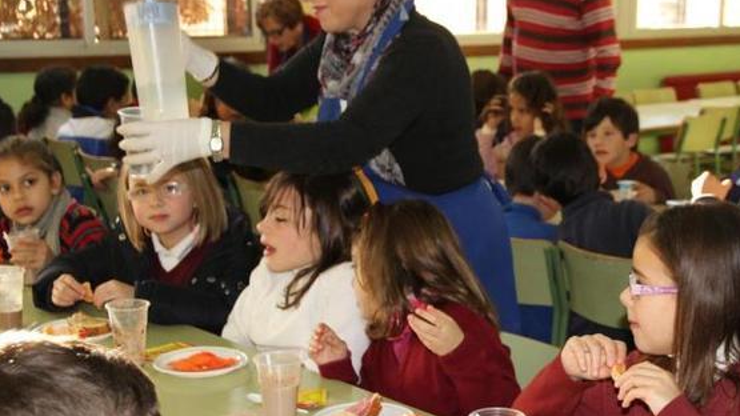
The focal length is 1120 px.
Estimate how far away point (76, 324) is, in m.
3.023
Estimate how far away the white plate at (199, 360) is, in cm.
280.7
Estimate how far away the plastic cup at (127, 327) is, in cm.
275.6
